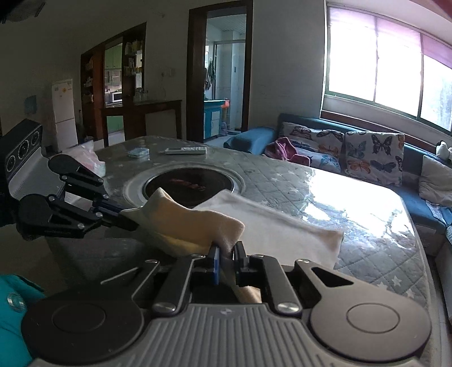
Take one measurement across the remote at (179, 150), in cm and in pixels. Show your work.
Real span ≈ 16.1 cm
Opposite edges: (164, 150), (206, 150)
Span in the image = 206 - 164 = 42 px
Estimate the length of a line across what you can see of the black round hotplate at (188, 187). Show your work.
Real span ≈ 23.7 cm
Opposite edges: (143, 187), (233, 187)
Span in the image = 233 - 143 = 90 px
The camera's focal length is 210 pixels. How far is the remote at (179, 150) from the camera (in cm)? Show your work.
Depth = focal length × real span / span in the image = 210 × 16.1 / 42 = 80.5 cm
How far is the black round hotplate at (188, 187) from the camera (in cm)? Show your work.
Depth = focal length × real span / span in the image = 210 × 23.7 / 90 = 55.3 cm
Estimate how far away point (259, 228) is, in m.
0.378
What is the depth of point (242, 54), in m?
3.711
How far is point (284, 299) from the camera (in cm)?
6.1
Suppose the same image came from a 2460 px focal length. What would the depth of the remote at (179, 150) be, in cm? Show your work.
Depth = focal length × real span / span in the image = 2460 × 16.1 / 42 = 943.0 cm
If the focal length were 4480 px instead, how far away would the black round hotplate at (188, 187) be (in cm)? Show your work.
Depth = focal length × real span / span in the image = 4480 × 23.7 / 90 = 1179.7 cm
